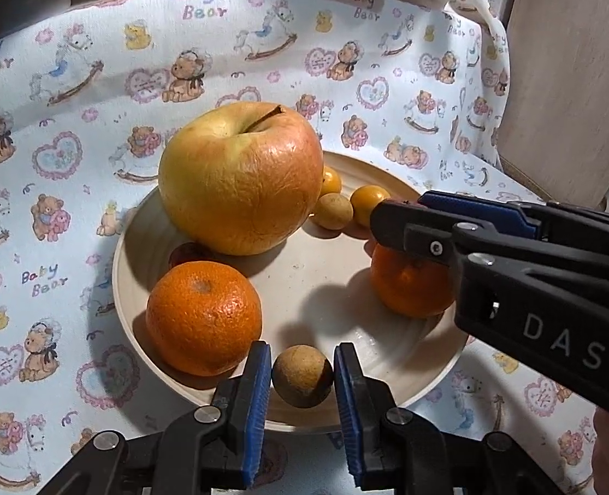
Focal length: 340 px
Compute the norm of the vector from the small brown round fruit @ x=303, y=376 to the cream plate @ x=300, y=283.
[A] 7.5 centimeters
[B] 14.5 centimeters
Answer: A
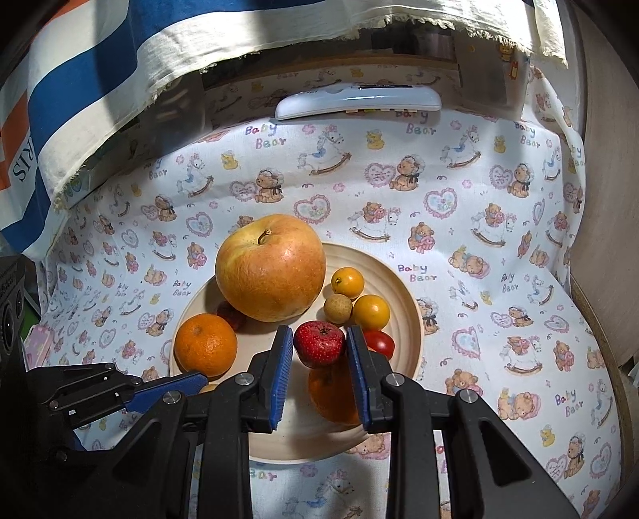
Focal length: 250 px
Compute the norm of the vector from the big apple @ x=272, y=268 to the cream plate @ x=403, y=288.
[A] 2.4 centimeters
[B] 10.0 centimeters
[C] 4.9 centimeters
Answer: B
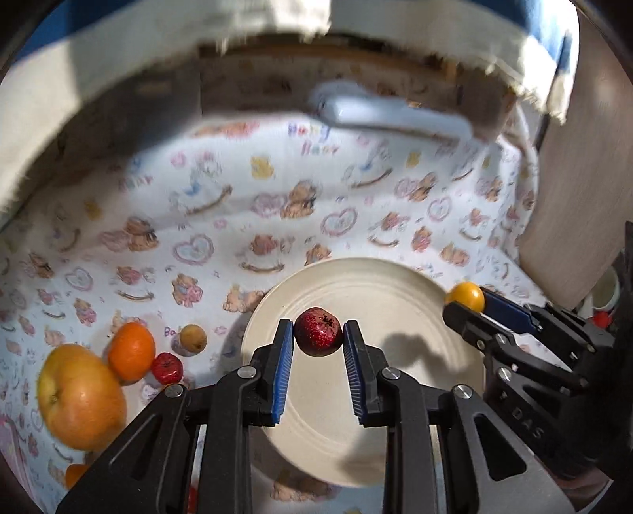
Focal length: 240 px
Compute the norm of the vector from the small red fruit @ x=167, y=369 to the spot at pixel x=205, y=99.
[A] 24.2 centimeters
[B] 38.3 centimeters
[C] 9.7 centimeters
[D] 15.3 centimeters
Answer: A
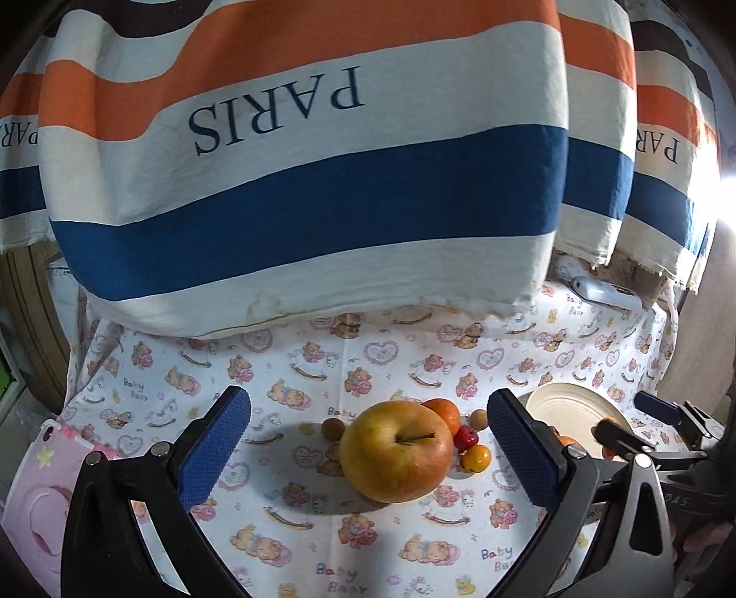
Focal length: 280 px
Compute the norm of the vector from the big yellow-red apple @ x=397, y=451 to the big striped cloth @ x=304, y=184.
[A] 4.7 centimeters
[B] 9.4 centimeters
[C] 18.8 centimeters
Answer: C
